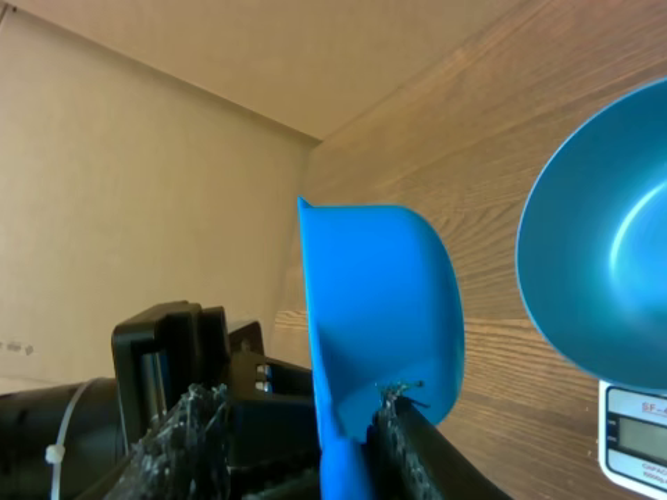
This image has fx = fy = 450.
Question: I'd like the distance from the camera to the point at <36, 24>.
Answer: 731 mm

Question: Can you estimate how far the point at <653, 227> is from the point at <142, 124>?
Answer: 801 mm

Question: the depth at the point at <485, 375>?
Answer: 439 mm

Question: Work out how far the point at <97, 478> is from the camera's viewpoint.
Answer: 131 mm

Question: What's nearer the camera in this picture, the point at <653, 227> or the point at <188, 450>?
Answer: the point at <188, 450>

